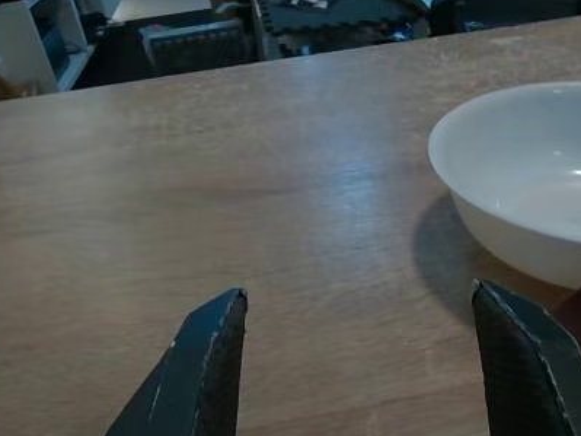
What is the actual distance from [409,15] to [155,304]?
1.381 meters

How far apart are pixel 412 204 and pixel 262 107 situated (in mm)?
177

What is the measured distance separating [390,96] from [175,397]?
397mm

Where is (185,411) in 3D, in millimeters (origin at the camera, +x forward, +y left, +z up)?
(75, 13, -24)

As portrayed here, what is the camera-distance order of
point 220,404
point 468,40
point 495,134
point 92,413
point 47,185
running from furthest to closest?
point 468,40 → point 47,185 → point 495,134 → point 92,413 → point 220,404

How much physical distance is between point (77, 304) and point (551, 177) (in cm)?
24.3

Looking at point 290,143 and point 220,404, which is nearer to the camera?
point 220,404

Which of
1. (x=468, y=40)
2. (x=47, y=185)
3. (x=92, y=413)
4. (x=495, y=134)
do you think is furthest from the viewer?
(x=468, y=40)

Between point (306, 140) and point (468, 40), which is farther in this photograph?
point (468, 40)

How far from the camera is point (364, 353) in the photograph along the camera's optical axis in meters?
0.241

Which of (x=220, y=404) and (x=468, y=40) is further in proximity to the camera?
(x=468, y=40)

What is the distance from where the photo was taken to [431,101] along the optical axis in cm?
43.4

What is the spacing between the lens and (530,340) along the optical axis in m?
0.082

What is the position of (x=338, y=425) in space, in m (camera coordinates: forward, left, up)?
(0.215, -0.017, -0.074)

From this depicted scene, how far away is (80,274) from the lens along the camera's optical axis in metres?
0.314

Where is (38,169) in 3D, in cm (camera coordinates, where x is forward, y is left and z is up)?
(42.3, 17.2, 3.3)

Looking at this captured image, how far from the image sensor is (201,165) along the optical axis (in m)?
0.396

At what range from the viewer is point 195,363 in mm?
83

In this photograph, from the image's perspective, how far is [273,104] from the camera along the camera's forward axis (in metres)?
0.462

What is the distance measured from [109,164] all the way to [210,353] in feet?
1.150

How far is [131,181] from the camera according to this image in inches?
15.34

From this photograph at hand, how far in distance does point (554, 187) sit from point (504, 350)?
235mm

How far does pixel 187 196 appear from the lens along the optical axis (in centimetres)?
36.6
